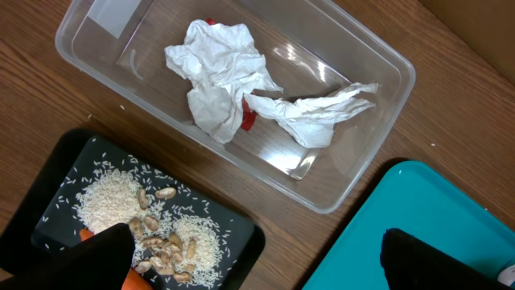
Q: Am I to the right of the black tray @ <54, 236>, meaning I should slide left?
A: yep
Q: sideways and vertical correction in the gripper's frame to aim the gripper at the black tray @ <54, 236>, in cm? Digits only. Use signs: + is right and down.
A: -26.2, 17.7
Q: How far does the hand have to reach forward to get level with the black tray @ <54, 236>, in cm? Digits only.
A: 17.5
